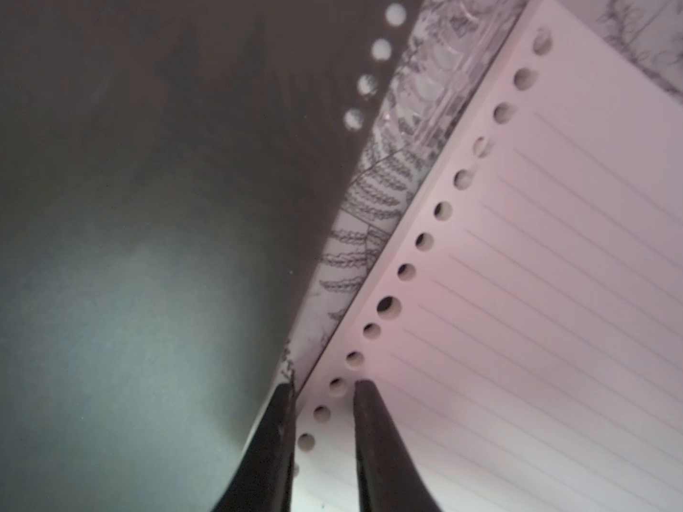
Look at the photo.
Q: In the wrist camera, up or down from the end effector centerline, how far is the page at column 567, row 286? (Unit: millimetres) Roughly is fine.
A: 29 mm up.
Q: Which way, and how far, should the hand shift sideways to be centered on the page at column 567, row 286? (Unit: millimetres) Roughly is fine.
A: 72 mm right.
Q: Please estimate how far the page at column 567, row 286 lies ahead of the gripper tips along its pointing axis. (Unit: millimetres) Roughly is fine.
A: 17 mm.
